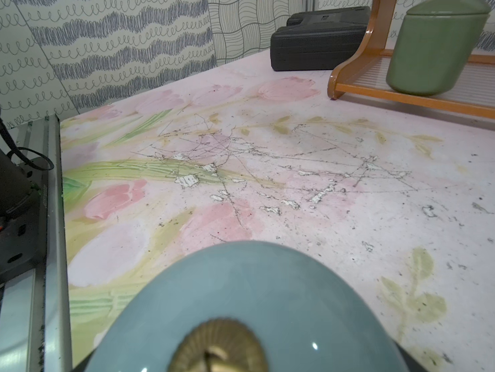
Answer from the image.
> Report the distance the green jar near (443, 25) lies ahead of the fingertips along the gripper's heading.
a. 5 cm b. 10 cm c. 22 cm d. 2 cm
c
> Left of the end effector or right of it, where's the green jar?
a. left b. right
b
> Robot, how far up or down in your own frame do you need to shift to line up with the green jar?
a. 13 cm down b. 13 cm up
b
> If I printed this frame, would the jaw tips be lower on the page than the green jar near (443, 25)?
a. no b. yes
b
